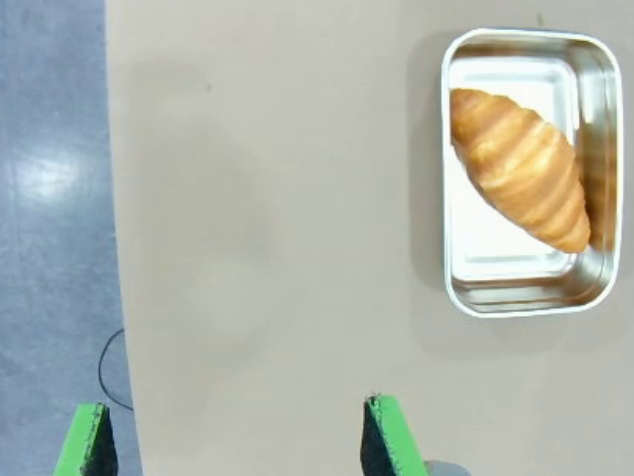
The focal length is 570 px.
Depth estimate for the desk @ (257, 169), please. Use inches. 15.8in
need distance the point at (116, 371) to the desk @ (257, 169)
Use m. 1.185m
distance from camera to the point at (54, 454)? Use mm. 1463mm
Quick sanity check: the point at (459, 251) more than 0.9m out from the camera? nope
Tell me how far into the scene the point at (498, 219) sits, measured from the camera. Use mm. 407mm
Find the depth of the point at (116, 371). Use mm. 1404mm
